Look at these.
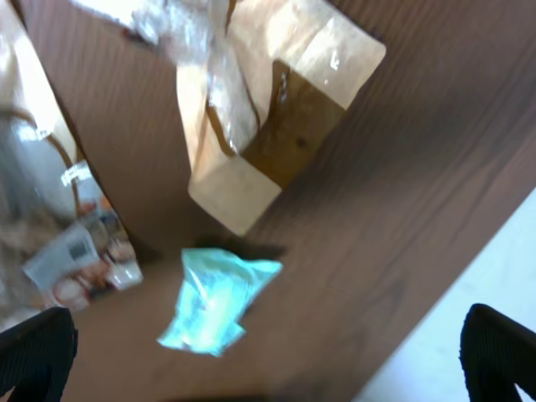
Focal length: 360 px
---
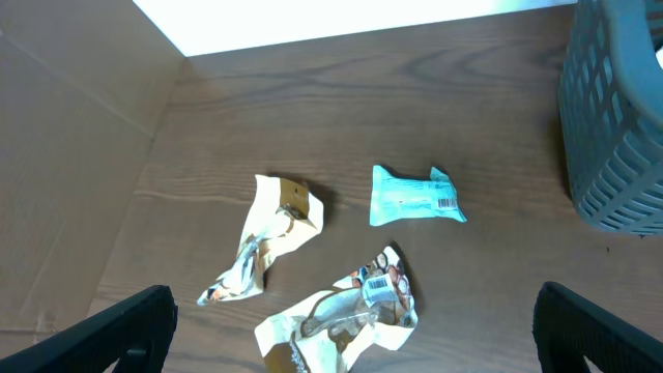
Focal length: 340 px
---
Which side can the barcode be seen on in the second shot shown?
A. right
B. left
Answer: A.
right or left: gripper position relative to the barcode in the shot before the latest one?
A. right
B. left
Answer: A.
